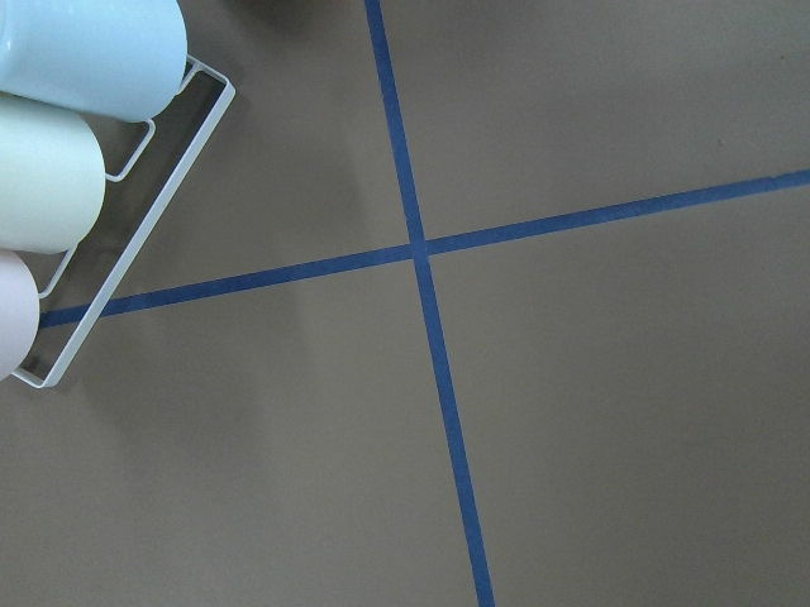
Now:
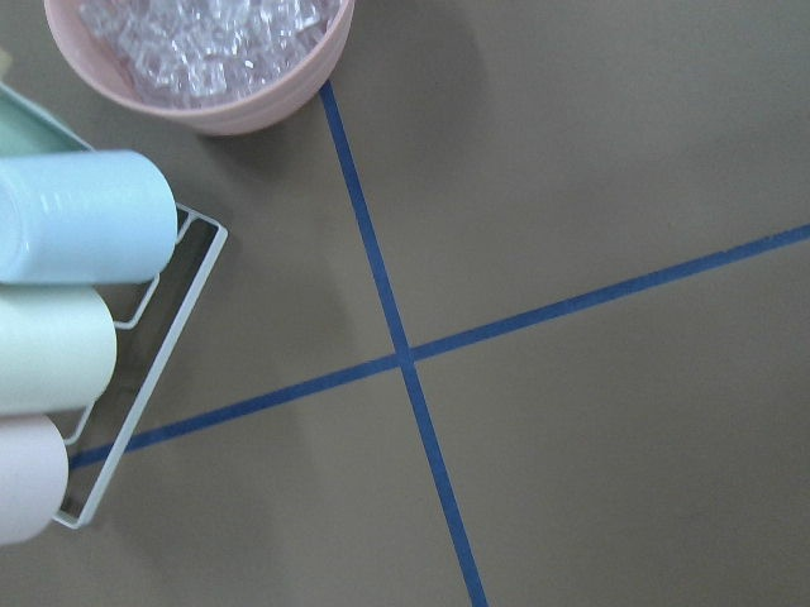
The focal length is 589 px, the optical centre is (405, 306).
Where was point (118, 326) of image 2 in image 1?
[107, 176]
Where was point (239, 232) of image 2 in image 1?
[249, 92]
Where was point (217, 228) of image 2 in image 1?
[224, 84]
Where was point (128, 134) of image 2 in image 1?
out of view
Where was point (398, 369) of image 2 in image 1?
[410, 261]
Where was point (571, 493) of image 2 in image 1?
[577, 411]
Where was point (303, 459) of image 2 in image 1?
[297, 346]
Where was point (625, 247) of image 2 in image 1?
[670, 159]
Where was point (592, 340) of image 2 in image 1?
[621, 255]
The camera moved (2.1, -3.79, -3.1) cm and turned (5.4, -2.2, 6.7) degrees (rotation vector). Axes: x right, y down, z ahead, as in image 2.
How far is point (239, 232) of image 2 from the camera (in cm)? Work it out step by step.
Same point in image 1: (249, 92)
Lens distortion: small
Corrected for the turn = (249, 92) rotated by (-5.4, 2.2, -6.7) degrees = (257, 172)
Disparity in y = 172 - 232 = -60 px
Pixels from centre = 172 - 306 = -134 px
Depth = (focal length * move down - pixels from centre * move ahead) / disparity = (589 * (-3.79) - (-134) * (-3.1)) / (-60) = (-2232.31 - 415.4) / (-60) = -2647.71 / (-60) = 44.1 cm
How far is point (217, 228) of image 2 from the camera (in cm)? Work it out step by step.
Same point in image 1: (224, 84)
Lens distortion: small
Corrected for the turn = (224, 84) rotated by (-5.4, 2.2, -6.7) degrees = (233, 168)
Disparity in y = 168 - 228 = -60 px
Pixels from centre = 168 - 306 = -138 px
Depth = (focal length * move down - pixels from centre * move ahead) / disparity = (589 * (-3.79) - (-138) * (-3.1)) / (-60) = (-2232.31 - 427.8) / (-60) = -2660.11 / (-60) = 44.3 cm
